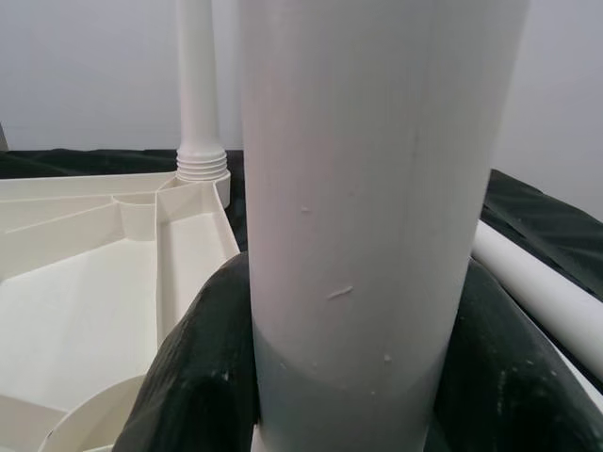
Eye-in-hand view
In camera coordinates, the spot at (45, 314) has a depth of 9in.
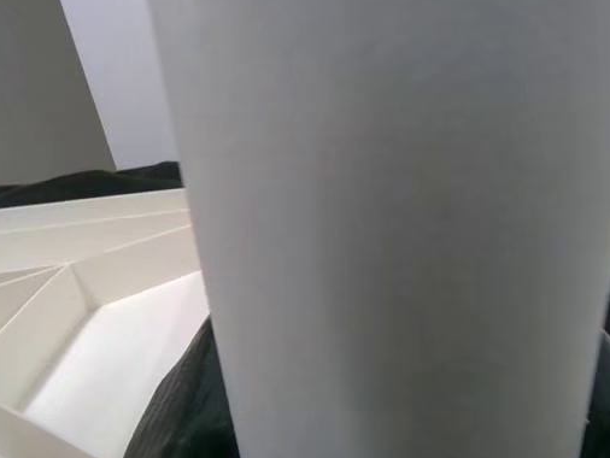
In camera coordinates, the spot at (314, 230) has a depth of 2in.
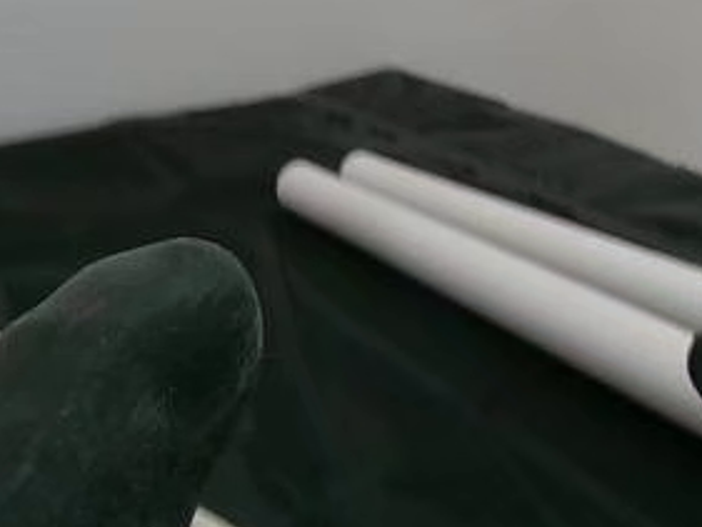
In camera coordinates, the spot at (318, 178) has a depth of 20in.
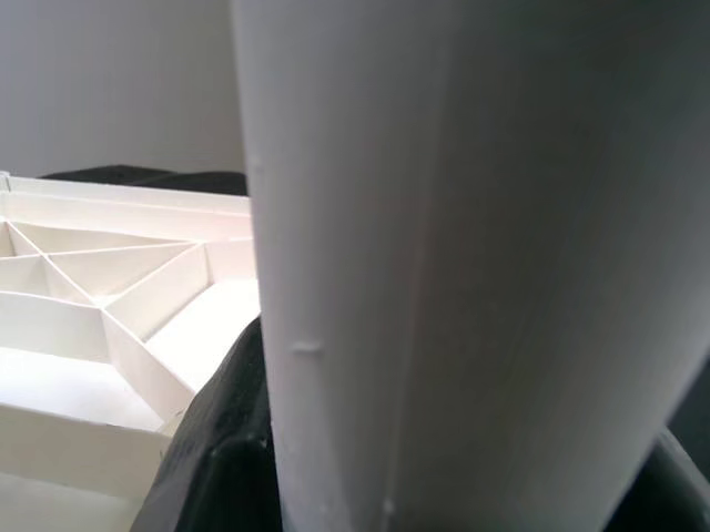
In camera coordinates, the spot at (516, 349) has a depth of 2in.
